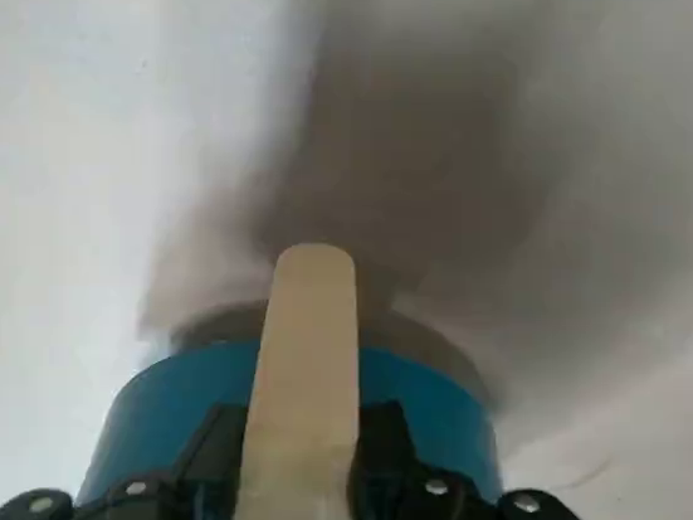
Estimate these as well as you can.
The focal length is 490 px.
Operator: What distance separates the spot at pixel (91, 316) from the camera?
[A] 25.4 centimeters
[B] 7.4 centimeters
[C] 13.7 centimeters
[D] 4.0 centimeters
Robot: A
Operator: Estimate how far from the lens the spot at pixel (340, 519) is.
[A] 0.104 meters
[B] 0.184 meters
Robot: A
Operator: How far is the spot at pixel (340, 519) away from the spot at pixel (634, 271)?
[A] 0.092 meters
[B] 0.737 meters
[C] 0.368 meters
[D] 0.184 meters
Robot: D
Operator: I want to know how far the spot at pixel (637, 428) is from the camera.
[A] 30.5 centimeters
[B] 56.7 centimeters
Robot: A
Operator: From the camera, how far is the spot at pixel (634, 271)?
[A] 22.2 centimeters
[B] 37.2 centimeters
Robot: A
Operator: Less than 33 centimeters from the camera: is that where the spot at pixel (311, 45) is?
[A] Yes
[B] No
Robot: A
